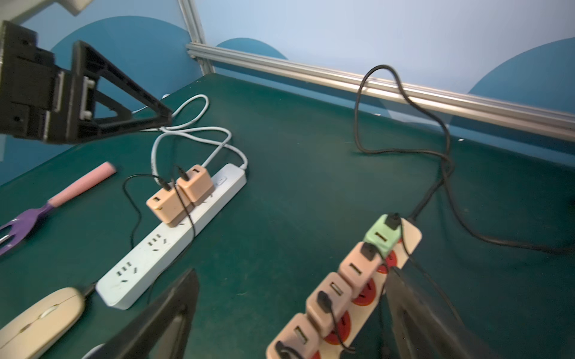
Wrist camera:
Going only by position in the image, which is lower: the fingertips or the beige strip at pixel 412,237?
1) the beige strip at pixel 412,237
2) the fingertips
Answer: 2) the fingertips
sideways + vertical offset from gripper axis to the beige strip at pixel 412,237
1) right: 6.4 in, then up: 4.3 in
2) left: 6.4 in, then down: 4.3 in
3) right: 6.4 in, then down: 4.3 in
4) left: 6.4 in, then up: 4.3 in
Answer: 3) right: 6.4 in, then down: 4.3 in
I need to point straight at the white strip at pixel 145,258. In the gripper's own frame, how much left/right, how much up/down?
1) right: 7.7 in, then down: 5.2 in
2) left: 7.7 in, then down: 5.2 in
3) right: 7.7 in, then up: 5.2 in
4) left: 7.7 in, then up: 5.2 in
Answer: 2) left: 7.7 in, then down: 5.2 in
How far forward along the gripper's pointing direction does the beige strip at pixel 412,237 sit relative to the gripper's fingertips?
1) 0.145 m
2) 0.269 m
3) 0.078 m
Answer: 1) 0.145 m
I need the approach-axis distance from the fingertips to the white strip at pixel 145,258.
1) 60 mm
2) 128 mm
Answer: 2) 128 mm
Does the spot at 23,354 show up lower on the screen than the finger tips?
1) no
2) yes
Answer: 2) yes
